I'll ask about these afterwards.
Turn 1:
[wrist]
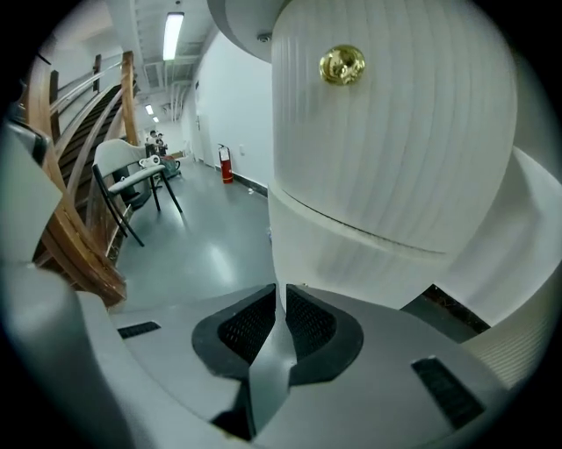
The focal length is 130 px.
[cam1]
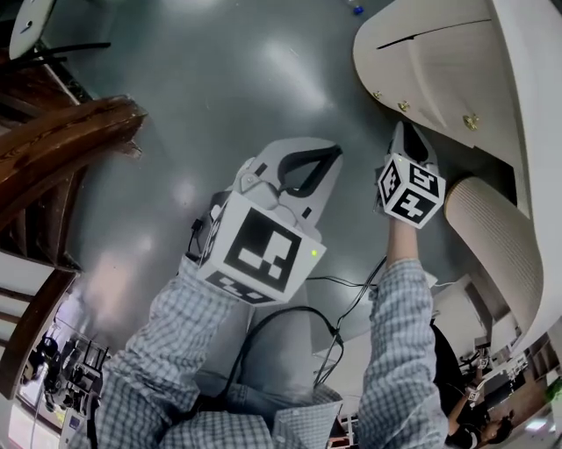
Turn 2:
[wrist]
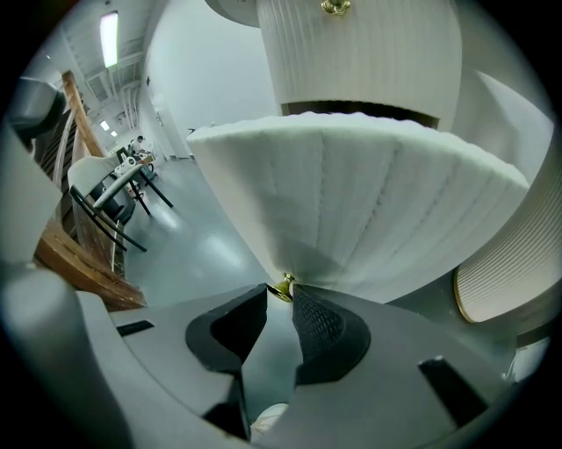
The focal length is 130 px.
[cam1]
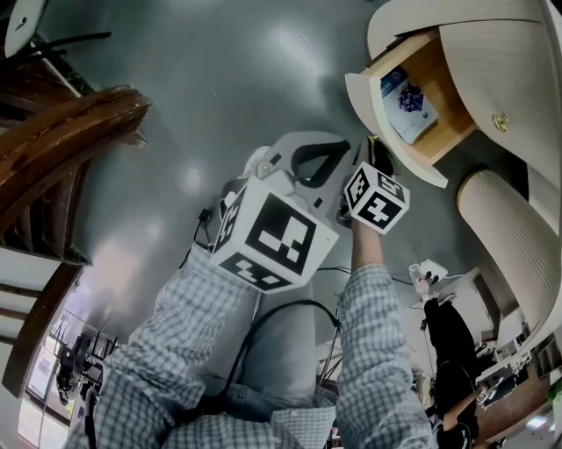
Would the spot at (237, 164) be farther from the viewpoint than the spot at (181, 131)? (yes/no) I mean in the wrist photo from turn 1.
No
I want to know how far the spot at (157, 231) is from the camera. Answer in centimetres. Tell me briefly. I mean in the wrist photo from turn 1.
It's about 84.0 cm away.
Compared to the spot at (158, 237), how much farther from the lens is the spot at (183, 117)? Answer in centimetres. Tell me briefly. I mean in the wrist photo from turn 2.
That's about 52.5 cm.
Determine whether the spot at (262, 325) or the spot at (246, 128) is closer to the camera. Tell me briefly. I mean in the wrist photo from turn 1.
It's the spot at (262, 325).
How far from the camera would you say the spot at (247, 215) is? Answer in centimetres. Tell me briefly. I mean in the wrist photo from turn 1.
I'd estimate 98.9 cm.
